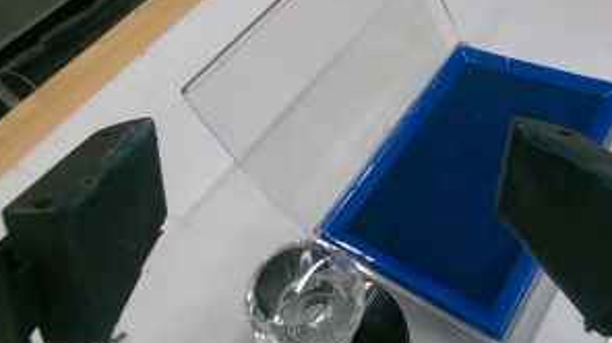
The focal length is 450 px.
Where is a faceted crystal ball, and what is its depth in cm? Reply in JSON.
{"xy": [307, 288], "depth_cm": 12.3}
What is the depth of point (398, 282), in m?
0.176
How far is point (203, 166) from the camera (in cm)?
25.8
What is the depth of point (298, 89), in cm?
18.8
